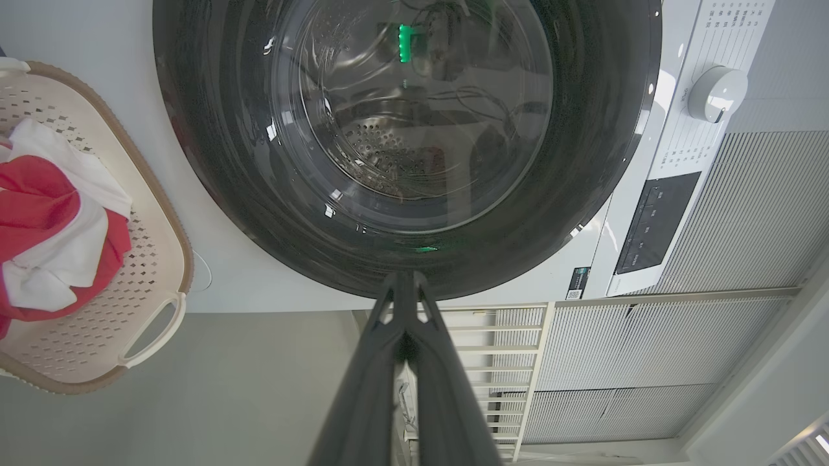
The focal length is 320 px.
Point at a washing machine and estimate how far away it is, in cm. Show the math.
Location: (467, 141)
Endpoints: (186, 155), (714, 155)
Span in the image = 714 - 186 = 528 px
True span ≈ 62.3 cm
Depth = focal length · true span / span in the image = 320 · 62.3 / 528 = 37.8 cm
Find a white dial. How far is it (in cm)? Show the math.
Location: (717, 92)
Endpoints: (693, 86), (741, 102)
Span in the image = √((741 - 693)² + (102 - 86)²) = 51 px
True span ≈ 5.2 cm
Depth = focal length · true span / span in the image = 320 · 5.2 / 51 = 32.6 cm
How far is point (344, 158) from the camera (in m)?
0.403
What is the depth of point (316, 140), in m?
0.392
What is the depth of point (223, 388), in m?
0.705
